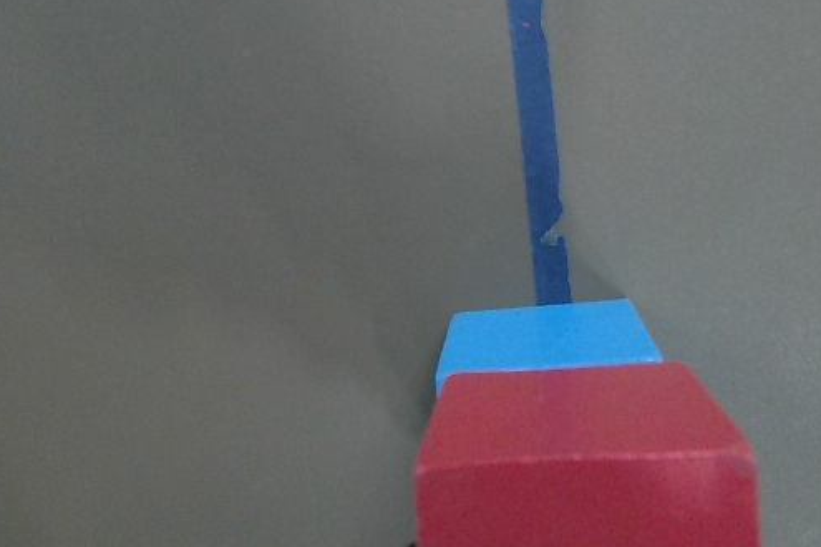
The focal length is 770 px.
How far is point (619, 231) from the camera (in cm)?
21.4
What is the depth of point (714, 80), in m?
0.21
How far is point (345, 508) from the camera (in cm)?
22.0
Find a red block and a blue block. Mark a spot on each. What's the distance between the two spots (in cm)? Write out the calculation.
Red block: at (594, 461), depth ~ 11.3 cm
Blue block: at (601, 332), depth ~ 18.6 cm
Gap in the image plane ~ 0.9 cm
Depth gap = 18.6 - 11.3 = 7.3 cm
Straight-line distance = sqrt(gap in the image plane**2 + depth gap**2) = sqrt(0.9**2 + 7.3**2) = 7.4 cm
